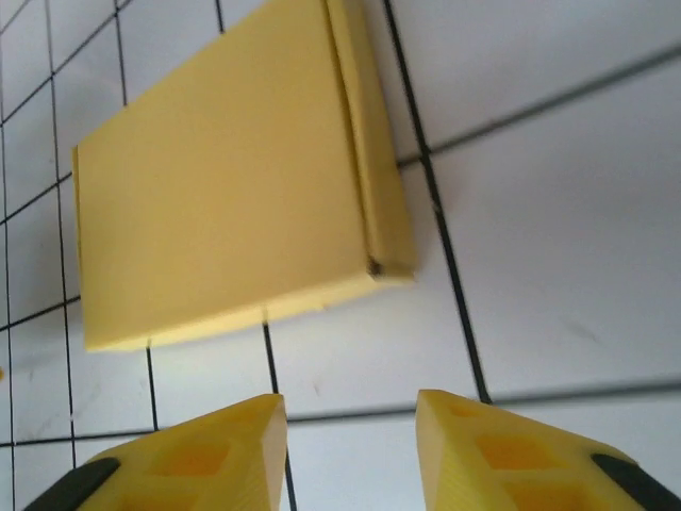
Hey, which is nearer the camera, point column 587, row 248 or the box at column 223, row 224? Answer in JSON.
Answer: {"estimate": "point column 587, row 248"}
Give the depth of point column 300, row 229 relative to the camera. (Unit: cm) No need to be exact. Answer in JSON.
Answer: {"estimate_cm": 17}
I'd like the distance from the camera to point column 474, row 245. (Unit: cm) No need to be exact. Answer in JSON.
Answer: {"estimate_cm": 16}
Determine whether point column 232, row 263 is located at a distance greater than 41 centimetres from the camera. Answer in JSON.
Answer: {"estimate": false}
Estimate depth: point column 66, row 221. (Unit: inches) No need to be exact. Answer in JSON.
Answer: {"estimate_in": 13}
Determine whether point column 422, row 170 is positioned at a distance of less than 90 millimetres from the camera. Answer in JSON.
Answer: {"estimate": false}
